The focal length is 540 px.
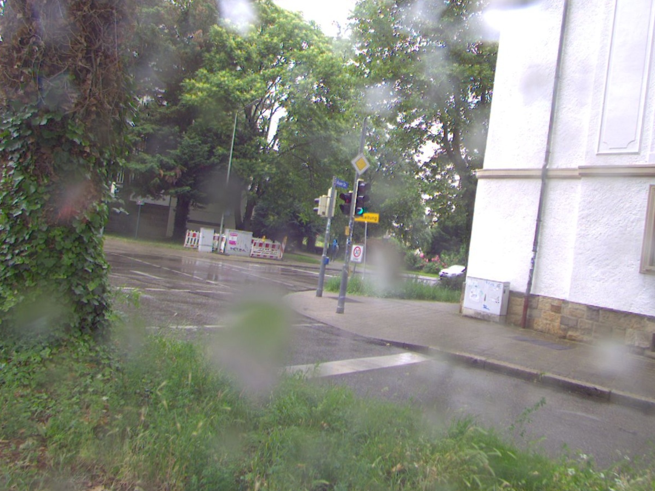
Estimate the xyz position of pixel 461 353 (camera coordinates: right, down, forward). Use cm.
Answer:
(231, 177, 919)

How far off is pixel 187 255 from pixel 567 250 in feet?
70.9

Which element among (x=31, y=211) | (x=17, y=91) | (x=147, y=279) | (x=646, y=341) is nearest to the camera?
(x=646, y=341)

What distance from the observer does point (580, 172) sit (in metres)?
12.3

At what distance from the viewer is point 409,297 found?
60.6 ft

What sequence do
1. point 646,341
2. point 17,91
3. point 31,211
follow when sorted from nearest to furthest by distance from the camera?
point 646,341
point 17,91
point 31,211

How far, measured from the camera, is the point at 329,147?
35.0 metres

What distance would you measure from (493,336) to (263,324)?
4.92 meters

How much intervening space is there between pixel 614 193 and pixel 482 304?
13.4 feet

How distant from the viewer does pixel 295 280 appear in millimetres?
22149

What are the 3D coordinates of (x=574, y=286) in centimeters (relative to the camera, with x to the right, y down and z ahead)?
(569, 92, 1227)

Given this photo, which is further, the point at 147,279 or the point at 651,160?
the point at 147,279

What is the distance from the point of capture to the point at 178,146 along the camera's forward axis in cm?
3307

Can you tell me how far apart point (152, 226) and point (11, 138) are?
54.6ft

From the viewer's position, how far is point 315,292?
1847cm

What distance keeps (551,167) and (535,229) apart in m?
1.55

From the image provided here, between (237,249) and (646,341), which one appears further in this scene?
(237,249)

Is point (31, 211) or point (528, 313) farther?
point (31, 211)

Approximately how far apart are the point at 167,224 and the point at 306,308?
126 feet

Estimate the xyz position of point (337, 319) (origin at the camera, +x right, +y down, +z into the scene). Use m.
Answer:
(0.23, 1.60, 12.23)

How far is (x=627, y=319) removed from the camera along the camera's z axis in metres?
11.3

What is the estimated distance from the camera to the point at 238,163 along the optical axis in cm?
3483

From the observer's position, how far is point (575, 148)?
42.1 ft
